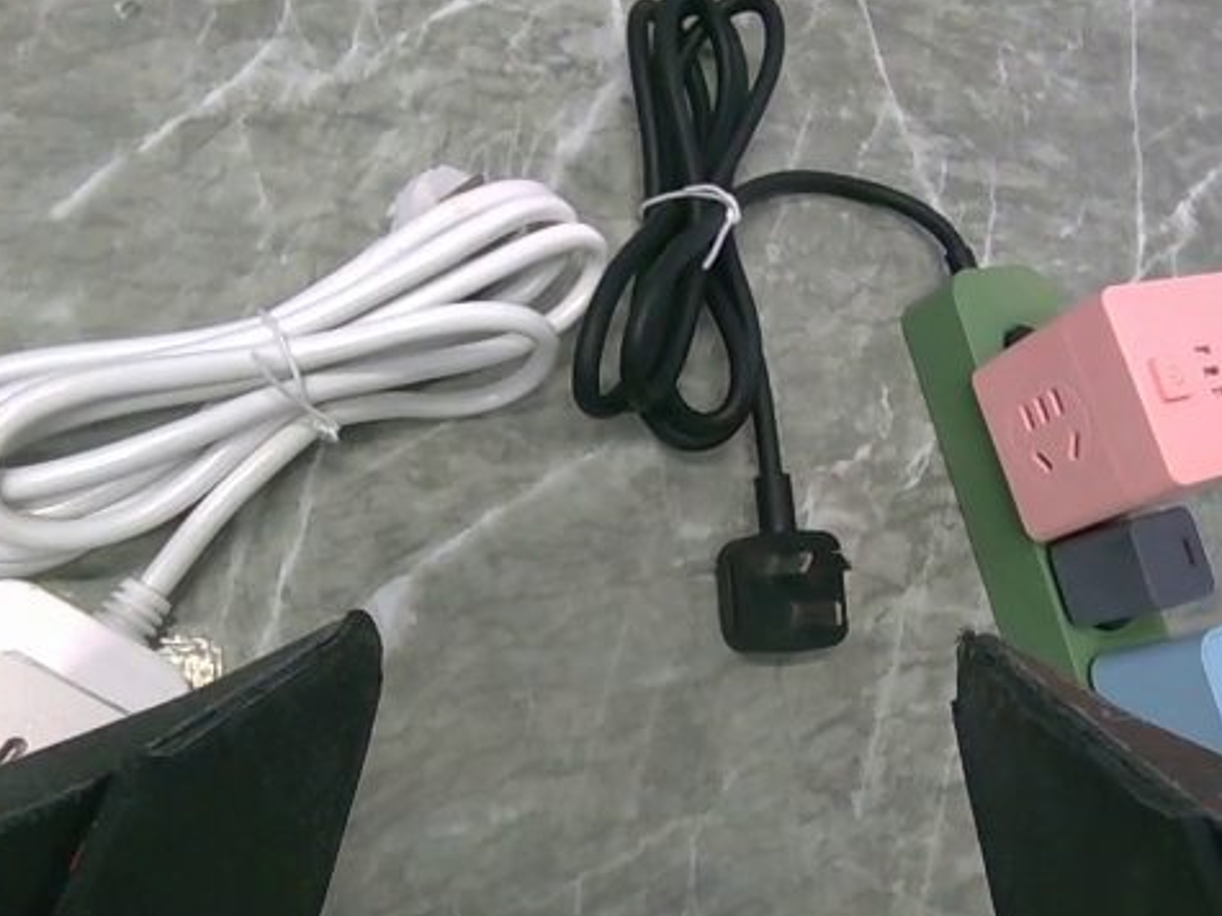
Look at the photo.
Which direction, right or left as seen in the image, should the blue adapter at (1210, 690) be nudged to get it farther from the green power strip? right
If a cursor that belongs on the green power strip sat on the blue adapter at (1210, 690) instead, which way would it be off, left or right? right
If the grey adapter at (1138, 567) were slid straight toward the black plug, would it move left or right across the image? left
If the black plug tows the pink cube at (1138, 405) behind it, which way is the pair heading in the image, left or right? left
